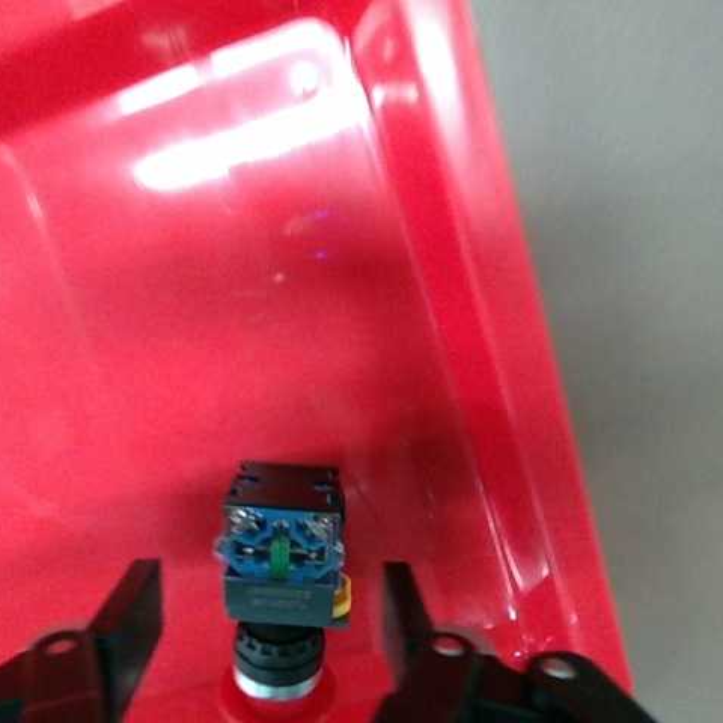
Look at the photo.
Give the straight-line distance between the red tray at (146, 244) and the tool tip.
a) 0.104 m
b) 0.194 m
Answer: a) 0.104 m
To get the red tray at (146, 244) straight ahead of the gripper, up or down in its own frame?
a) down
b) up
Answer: b) up
